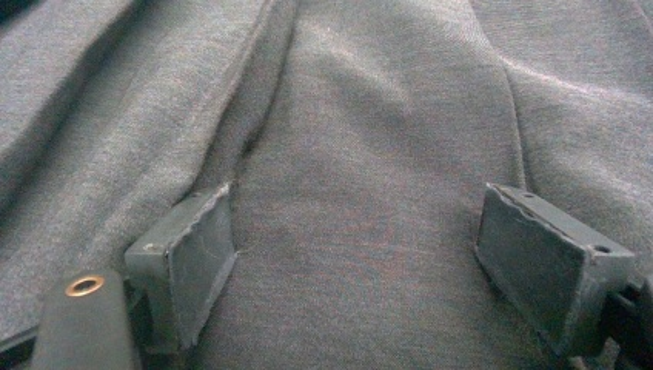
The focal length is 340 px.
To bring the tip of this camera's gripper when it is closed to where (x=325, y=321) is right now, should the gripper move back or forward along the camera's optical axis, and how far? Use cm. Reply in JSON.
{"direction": "back", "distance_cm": 2.4}

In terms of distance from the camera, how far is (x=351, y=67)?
0.456 ft

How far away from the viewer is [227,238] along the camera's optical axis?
0.298 feet

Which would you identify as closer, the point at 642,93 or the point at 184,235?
the point at 184,235

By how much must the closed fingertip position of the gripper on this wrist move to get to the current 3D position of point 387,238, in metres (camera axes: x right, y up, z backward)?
(0.009, -0.009, 0.014)

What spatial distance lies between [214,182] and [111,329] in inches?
2.42

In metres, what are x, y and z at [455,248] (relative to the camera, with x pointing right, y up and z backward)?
(0.038, -0.019, -0.097)

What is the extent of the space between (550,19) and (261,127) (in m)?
0.151

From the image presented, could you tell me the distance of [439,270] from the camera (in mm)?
94

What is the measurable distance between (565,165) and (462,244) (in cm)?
4.1

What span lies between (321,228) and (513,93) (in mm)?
93

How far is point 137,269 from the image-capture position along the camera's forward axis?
6.4cm

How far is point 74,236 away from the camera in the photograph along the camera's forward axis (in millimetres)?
87

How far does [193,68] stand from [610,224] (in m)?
0.135

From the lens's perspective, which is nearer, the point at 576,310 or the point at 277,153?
the point at 576,310

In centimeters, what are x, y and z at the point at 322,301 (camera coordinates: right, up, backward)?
(-0.1, -3.2, -9.1)

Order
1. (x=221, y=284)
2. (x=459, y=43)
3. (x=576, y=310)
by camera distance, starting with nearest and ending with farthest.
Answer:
(x=576, y=310) → (x=221, y=284) → (x=459, y=43)

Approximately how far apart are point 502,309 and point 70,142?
0.466ft

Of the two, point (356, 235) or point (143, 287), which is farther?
point (356, 235)

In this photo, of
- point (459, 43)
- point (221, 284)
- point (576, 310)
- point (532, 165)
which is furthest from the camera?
point (459, 43)

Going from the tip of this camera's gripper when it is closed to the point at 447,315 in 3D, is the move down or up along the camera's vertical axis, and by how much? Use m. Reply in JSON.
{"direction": "down", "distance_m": 0.028}

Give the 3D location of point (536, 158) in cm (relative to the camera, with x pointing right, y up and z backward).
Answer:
(6.9, 0.9, -10.9)

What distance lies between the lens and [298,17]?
16.8 centimetres

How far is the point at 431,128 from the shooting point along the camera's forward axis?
12.3cm

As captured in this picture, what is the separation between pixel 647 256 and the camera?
0.276 feet

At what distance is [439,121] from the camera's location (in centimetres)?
12.4

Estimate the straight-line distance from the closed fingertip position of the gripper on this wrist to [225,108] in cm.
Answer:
5.5
